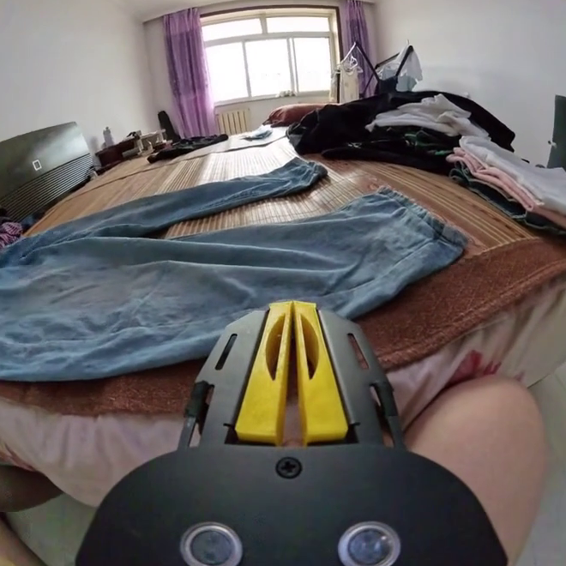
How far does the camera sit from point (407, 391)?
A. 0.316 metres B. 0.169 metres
B
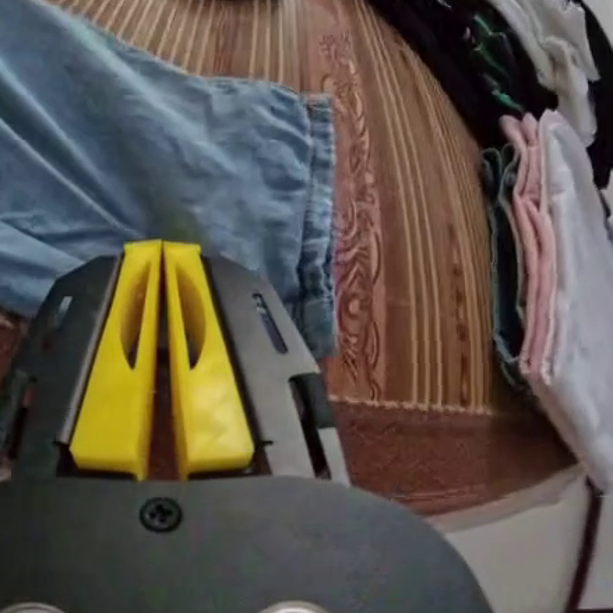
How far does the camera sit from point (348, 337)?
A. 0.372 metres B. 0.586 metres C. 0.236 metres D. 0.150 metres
C
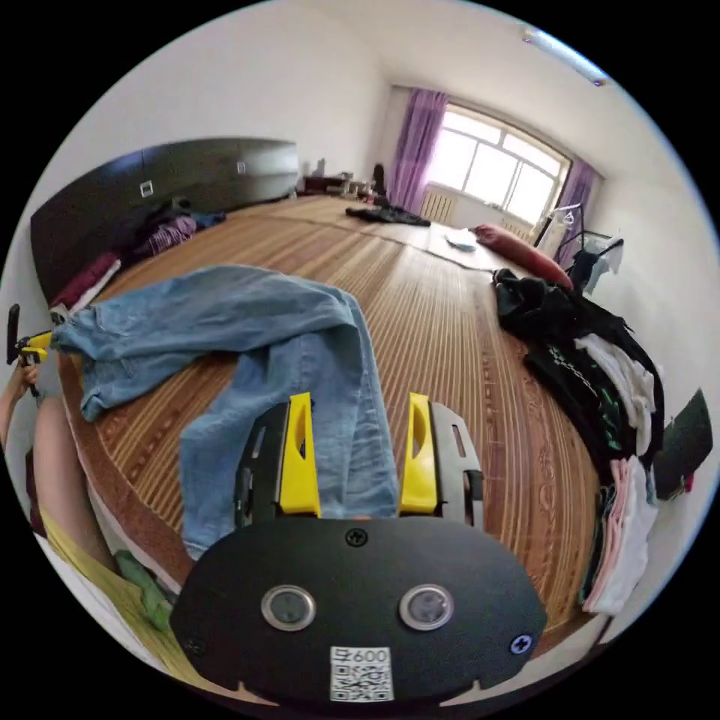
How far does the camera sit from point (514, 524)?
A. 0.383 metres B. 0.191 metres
B
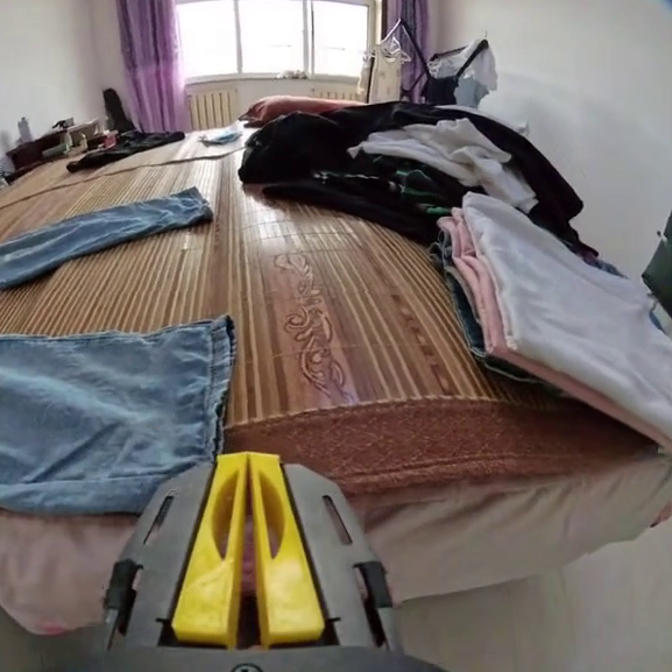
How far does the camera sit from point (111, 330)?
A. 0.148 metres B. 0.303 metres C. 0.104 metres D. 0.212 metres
B
